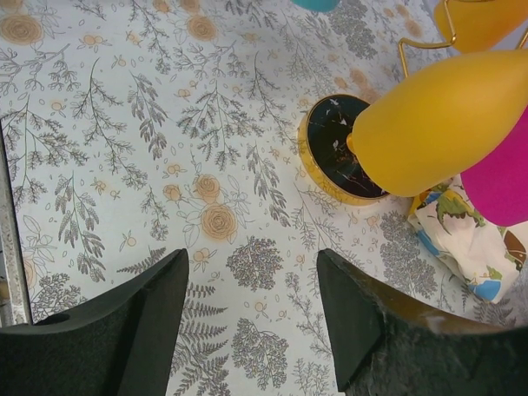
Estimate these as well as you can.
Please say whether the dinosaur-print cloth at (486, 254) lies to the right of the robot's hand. yes
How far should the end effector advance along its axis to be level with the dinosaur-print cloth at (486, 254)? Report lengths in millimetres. 154 millimetres
